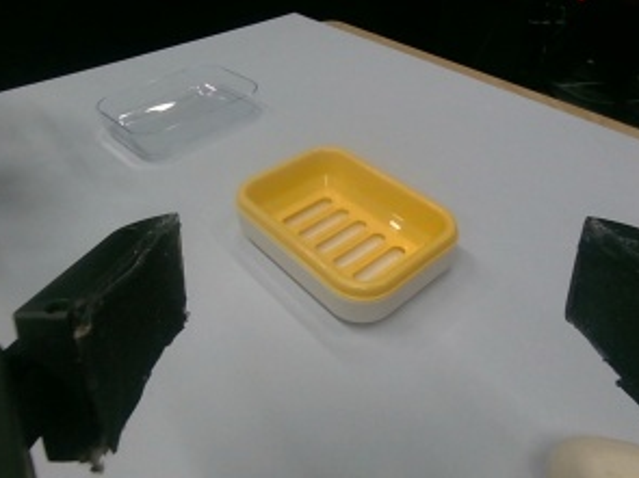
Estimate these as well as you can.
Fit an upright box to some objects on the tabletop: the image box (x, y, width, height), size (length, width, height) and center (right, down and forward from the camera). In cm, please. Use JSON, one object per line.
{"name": "yellow soap dish", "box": [238, 147, 219, 175], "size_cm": [13.4, 9.8, 3.7], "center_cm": [1.5, -0.4, 30.6]}

